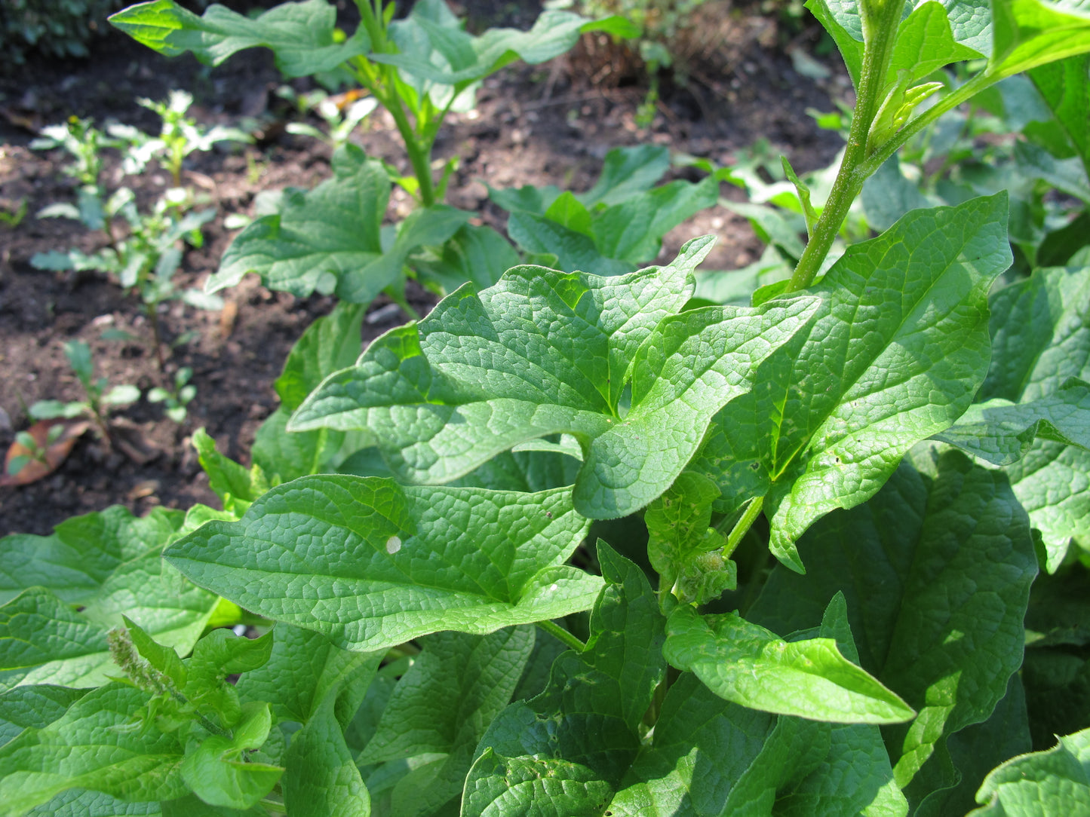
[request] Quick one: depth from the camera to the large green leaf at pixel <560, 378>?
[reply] Approximately 22.1 cm.
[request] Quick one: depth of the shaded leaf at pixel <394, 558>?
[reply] Approximately 22.6 cm.
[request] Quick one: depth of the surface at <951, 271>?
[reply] Approximately 22.4 cm.
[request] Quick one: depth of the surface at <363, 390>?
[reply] Approximately 20.8 cm.
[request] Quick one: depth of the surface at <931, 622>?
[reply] Approximately 25.4 cm.
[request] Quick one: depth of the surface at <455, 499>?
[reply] Approximately 23.4 cm.
